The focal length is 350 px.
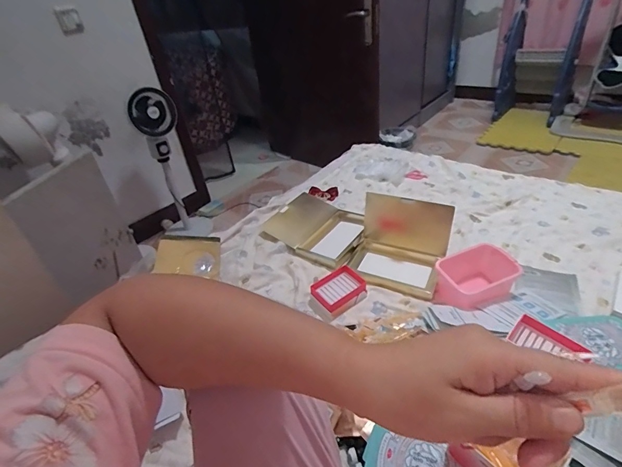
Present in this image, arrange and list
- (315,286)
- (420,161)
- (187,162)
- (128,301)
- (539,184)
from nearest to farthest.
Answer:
(128,301), (315,286), (539,184), (420,161), (187,162)

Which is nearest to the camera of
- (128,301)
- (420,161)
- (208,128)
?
(128,301)

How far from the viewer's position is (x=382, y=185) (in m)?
1.203

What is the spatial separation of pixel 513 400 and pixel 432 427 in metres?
0.040

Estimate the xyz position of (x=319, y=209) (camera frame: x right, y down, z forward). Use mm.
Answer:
(27, -75, 1085)

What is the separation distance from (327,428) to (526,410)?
0.743 ft

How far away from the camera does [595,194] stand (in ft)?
3.522

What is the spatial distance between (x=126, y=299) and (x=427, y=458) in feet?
1.639

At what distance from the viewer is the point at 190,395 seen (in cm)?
29.7

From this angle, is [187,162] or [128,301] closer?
[128,301]

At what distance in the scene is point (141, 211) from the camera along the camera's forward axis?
5.854 ft

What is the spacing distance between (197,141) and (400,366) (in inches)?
100.89

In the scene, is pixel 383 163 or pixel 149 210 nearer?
pixel 383 163

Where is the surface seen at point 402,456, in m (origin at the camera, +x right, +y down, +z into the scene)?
(0.139, 0.337, 0.527)

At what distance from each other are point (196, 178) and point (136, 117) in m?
0.625

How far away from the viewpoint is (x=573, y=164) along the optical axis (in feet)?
7.117

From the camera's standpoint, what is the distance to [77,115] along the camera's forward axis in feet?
4.335

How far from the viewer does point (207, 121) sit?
8.103 ft

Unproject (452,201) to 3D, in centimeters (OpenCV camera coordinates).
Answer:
(44.7, -10.1, 110.2)

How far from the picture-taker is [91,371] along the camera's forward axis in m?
0.219

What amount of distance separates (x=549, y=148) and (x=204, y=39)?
91.71 inches

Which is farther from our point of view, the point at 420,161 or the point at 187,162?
the point at 187,162

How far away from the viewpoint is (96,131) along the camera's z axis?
1.454m
